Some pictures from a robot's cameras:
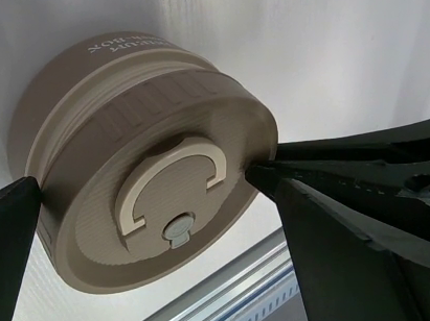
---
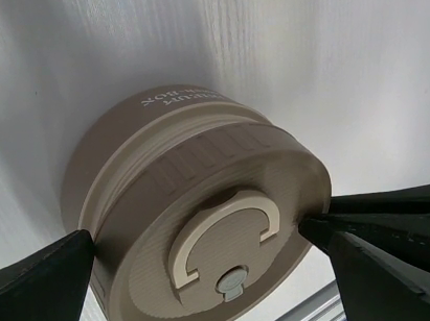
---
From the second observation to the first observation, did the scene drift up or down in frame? up
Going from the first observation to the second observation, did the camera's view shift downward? no
